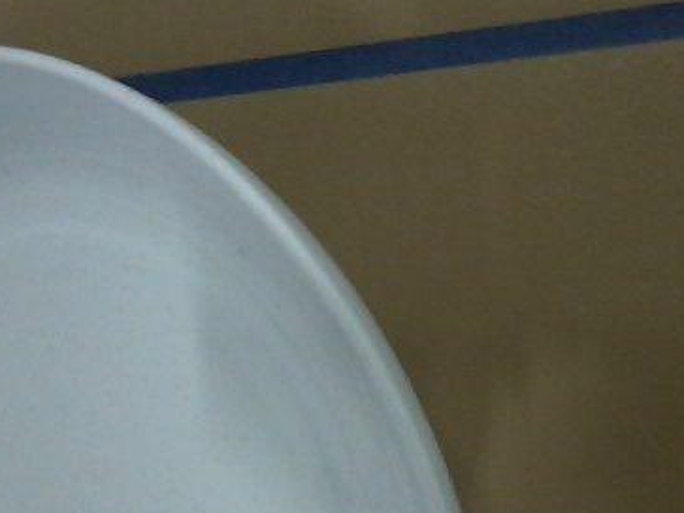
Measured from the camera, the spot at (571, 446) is 9.4 inches away.
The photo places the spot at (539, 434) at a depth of 9.5 inches.
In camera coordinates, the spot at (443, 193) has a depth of 9.8 inches.
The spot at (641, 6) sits 9.1 inches from the camera.
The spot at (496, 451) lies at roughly 9.6 inches from the camera.
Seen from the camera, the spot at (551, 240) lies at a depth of 9.5 inches.
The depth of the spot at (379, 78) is 10.0 inches.
